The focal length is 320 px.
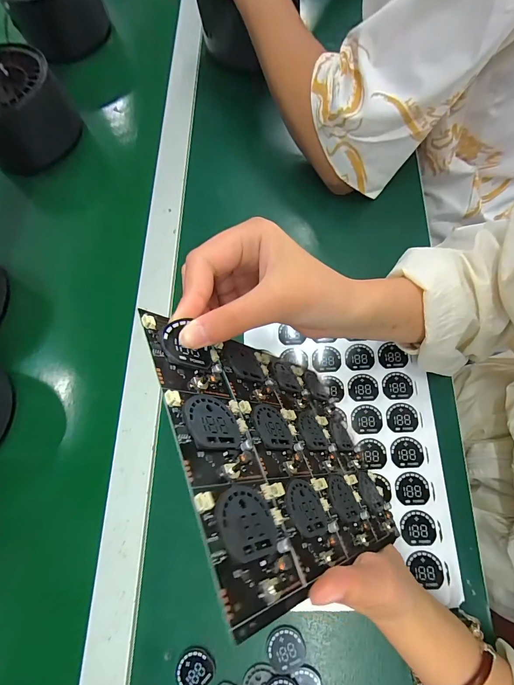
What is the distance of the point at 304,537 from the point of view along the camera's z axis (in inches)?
5.76

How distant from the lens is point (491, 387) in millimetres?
342

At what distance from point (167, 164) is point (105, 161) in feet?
0.850

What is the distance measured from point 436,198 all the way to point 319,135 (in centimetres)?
26.6

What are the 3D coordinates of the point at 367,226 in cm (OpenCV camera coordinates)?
(14.0, -13.4, 41.7)

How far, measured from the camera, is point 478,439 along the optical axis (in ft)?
1.055

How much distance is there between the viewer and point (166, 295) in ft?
1.488

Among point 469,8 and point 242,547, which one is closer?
point 242,547

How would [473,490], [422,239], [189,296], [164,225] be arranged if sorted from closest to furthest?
[189,296], [473,490], [422,239], [164,225]

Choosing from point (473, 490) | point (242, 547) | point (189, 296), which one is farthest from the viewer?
point (473, 490)

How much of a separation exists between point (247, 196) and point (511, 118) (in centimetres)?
35.8

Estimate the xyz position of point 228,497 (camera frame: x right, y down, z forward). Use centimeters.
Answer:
(-1.1, 6.9, 13.1)

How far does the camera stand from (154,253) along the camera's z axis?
446mm

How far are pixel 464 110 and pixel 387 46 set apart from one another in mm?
196

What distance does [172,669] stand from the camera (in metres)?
0.233

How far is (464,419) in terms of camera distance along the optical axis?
342 mm

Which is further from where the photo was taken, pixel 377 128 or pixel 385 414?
pixel 377 128

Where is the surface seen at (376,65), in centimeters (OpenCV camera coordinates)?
(11.2, -24.0, 32.9)

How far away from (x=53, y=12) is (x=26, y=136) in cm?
21.1

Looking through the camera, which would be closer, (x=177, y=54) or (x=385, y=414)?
(x=385, y=414)

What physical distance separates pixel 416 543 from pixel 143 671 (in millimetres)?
253

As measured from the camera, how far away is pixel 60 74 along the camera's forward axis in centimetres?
61.9

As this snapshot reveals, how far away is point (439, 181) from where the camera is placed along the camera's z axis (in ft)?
1.720
